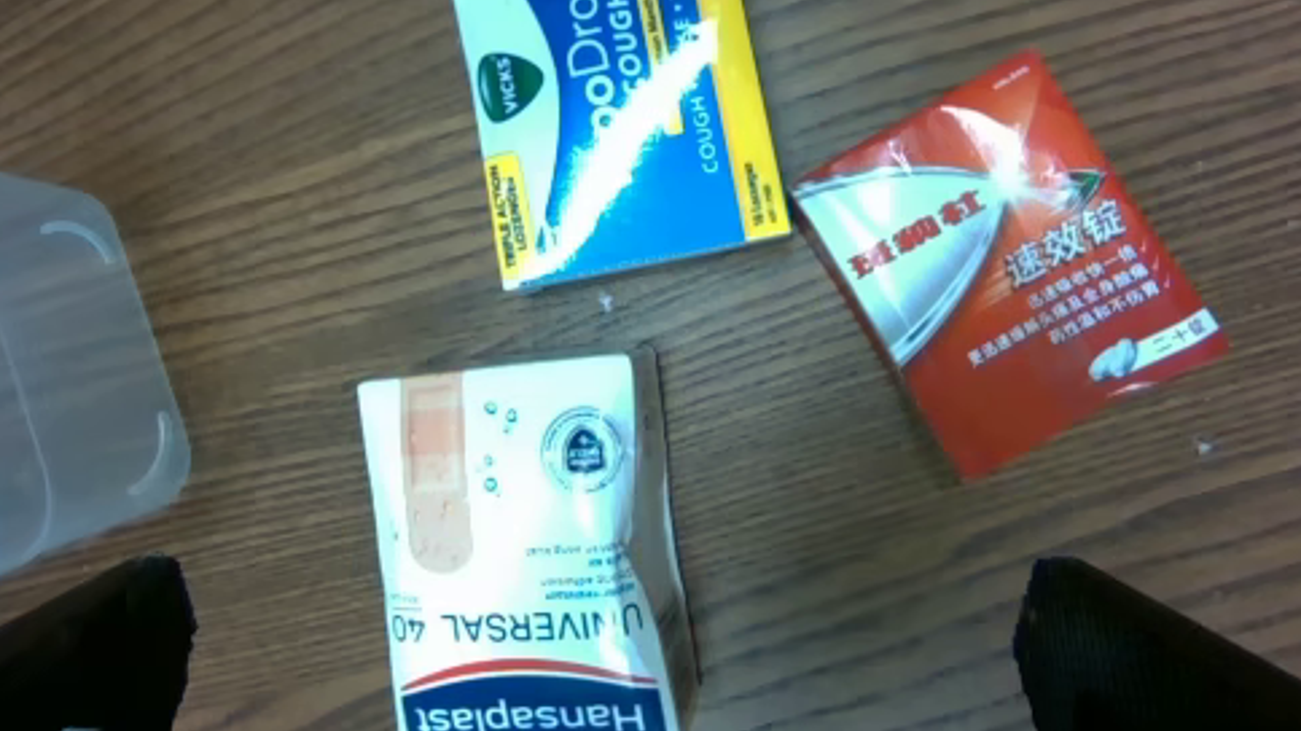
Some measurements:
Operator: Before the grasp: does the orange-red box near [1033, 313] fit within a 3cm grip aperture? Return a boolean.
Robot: False
